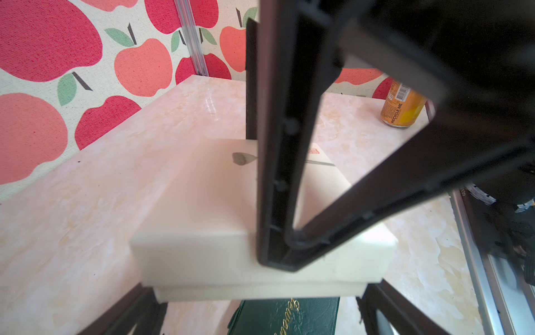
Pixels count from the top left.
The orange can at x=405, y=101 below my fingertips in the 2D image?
no
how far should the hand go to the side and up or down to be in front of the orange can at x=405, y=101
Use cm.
26.8 right, then 2.5 up
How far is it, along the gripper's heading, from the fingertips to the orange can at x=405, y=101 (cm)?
30.2
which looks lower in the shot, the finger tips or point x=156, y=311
point x=156, y=311
